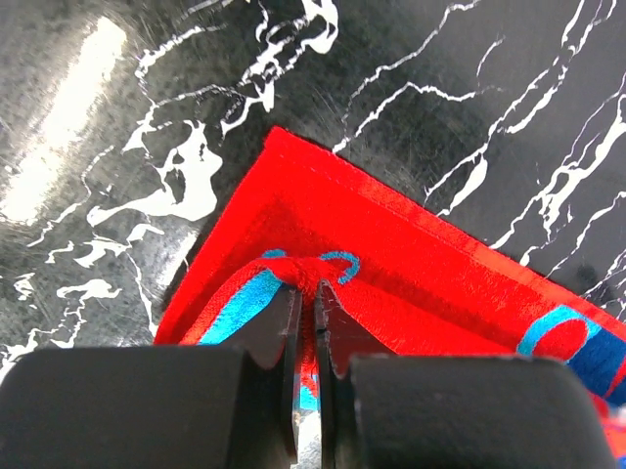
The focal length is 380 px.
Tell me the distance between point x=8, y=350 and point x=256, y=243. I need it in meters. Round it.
My estimate is 0.12 meters.
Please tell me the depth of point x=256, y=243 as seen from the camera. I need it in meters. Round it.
The depth is 0.17 meters.
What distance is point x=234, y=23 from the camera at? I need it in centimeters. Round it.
Somewhere near 13 centimeters.
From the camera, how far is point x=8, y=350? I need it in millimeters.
The depth is 165 millimeters.
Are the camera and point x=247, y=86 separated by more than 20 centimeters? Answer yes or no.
No.
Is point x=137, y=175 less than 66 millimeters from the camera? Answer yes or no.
No.
